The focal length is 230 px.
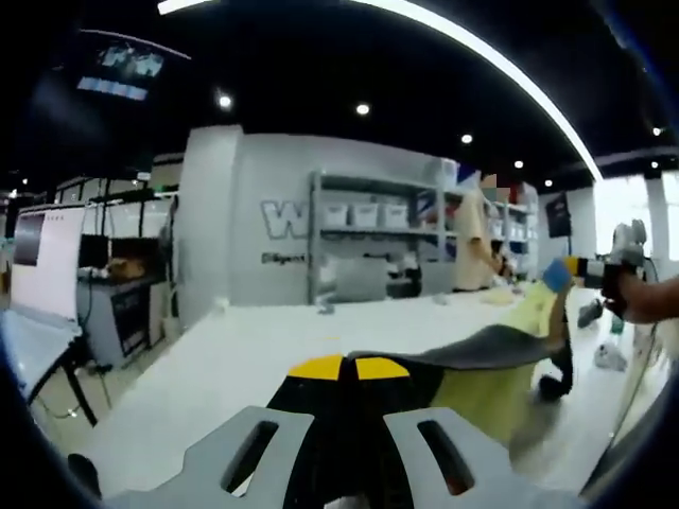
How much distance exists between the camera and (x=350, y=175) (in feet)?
7.64

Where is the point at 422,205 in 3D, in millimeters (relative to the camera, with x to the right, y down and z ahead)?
(1187, -746, 3222)

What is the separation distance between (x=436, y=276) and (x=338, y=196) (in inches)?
62.04

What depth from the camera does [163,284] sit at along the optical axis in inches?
75.06

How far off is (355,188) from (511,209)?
9.801 feet

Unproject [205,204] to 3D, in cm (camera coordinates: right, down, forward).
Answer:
(-158.4, -57.4, 218.3)

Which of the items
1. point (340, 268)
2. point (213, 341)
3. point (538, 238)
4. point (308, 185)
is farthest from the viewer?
point (538, 238)

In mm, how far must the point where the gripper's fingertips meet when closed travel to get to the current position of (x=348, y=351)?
520

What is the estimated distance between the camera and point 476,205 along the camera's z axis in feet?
4.38

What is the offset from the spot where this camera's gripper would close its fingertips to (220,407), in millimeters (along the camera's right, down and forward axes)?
(-222, 226, 168)

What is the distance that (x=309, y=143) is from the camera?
2.79m

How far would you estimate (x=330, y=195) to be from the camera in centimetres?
286.4

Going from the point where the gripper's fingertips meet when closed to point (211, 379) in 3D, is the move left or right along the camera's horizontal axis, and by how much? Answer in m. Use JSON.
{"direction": "left", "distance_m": 0.289}

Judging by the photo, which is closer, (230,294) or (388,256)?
(230,294)

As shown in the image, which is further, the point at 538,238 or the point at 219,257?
the point at 538,238

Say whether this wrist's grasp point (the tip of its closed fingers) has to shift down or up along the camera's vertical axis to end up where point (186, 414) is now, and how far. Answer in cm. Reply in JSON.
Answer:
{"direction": "down", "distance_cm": 22.7}

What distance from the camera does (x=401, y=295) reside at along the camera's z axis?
244.1 centimetres

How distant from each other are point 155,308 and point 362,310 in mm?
2199

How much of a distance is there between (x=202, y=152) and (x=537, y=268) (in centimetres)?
630.1

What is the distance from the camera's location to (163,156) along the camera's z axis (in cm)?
251.4

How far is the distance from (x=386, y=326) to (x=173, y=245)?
2.30m

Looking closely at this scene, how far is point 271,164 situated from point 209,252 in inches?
53.03

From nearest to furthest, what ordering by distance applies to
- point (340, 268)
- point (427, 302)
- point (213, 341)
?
point (213, 341) < point (427, 302) < point (340, 268)

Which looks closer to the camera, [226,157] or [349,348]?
[349,348]

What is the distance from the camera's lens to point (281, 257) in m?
2.71

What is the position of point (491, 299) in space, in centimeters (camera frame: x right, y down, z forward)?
(85.4, 26.1, 109.0)

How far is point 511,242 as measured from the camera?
3.33 metres
